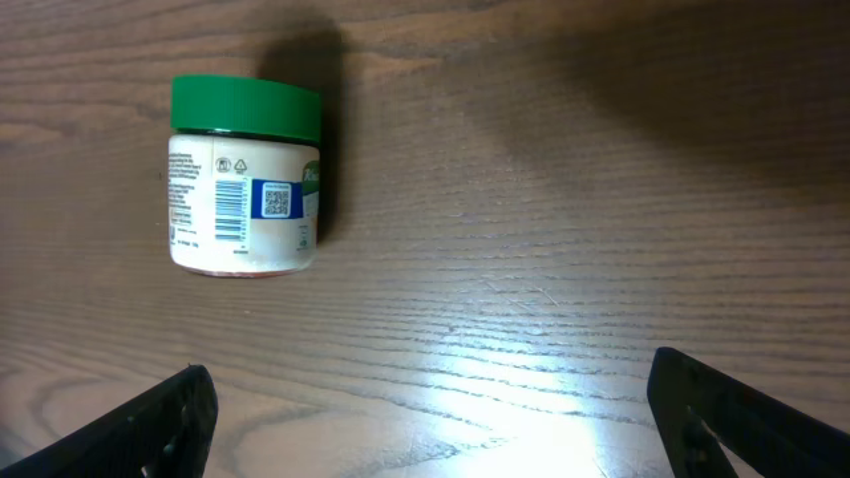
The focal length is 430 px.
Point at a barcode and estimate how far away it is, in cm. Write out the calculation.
Pixel: (231, 190)
Edges: (232, 181), (232, 240)
Size in the image = 240 − 181 = 59 px
Physical size ≈ 2.5 cm
Distance from the camera = focal length × physical size / size in the image = 430 × 2.5 / 59 = 18.2 cm
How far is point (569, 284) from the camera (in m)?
0.193
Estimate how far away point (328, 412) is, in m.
0.249
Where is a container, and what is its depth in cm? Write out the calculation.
Pixel: (246, 120)
Edges: (240, 276), (246, 79)
Size in the image = √((246 − 240)² + (276 − 79)²) = 197 px
Physical size ≈ 8.1 cm
Distance from the camera = focal length × physical size / size in the image = 430 × 8.1 / 197 = 17.7 cm
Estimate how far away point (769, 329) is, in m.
0.167
